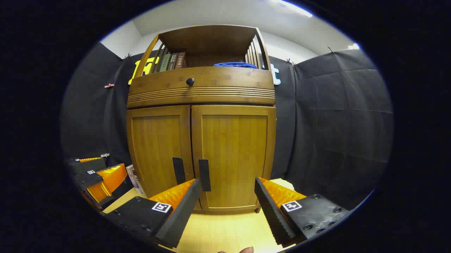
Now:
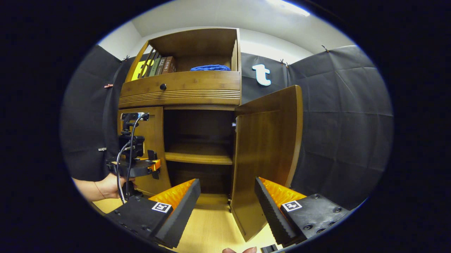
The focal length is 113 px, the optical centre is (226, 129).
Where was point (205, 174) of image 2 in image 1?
hidden
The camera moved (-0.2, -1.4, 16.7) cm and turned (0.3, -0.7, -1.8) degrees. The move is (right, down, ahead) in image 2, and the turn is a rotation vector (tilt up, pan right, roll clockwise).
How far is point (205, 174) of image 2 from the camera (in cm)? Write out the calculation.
Same point in image 1: hidden, so can't triangulate
Estimated depth ≈ 73.2 cm
